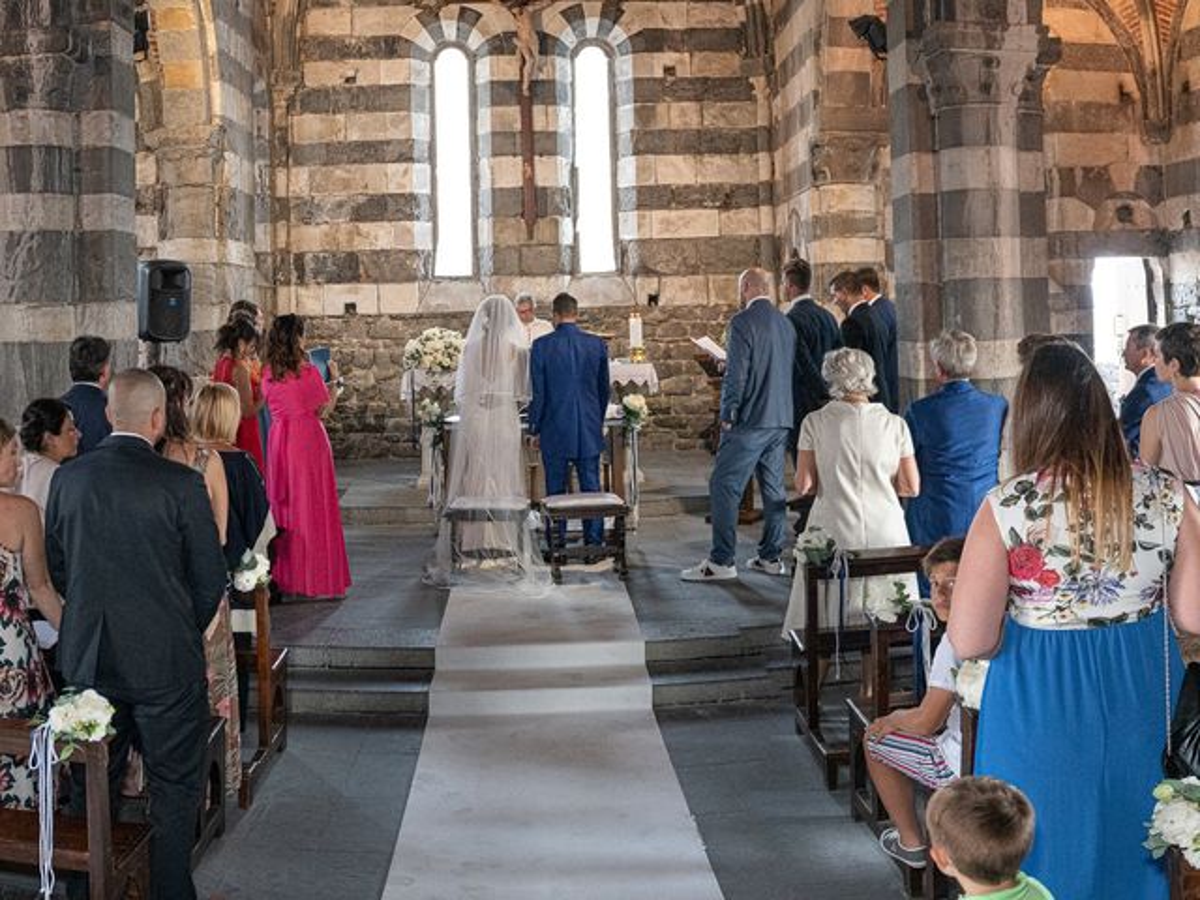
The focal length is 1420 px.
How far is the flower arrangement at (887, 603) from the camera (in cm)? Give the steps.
Edges: (864, 599), (917, 599)
Actual span ≈ 20.1 cm
Span in the image = 917 - 864 = 53 px
Distance = focal length × actual span / span in the image = 1420 × 20.1 / 53 = 538.5 cm
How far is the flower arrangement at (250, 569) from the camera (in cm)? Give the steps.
Edges: (250, 550), (250, 592)
Actual span ≈ 16.4 cm
Span in the image = 592 - 550 = 42 px
Distance = focal length × actual span / span in the image = 1420 × 16.4 / 42 = 554.5 cm
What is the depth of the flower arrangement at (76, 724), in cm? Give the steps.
Edges: (51, 736), (111, 703)
Actual span ≈ 18.1 cm
Span in the image = √((111 - 51)² + (736 - 703)²) = 68 px
Distance = focal length × actual span / span in the image = 1420 × 18.1 / 68 = 378.0 cm
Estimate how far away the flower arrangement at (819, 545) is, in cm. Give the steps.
Edges: (794, 549), (838, 550)
Actual span ≈ 18.6 cm
Span in the image = √((838 - 794)² + (550 - 549)²) = 44 px
Distance = focal length × actual span / span in the image = 1420 × 18.6 / 44 = 600.3 cm
